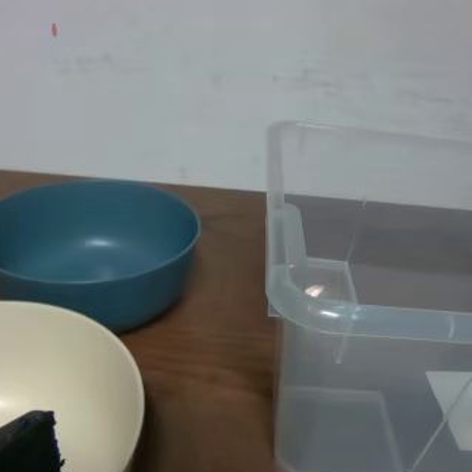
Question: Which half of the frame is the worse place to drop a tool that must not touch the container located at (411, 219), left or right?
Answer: Right

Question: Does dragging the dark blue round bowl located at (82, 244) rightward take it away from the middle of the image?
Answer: No

